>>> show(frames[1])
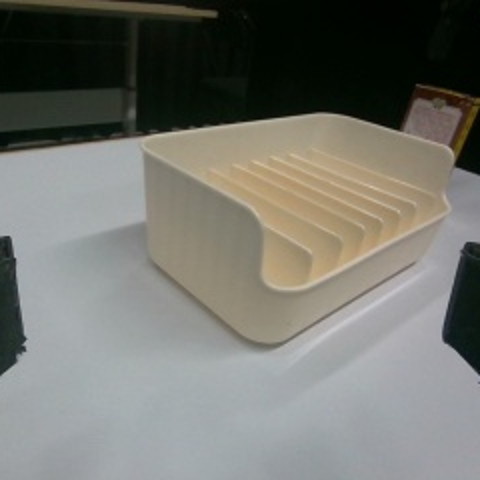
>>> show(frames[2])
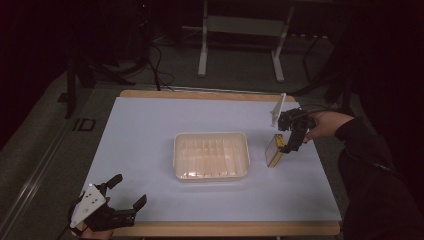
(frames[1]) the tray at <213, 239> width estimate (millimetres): 222
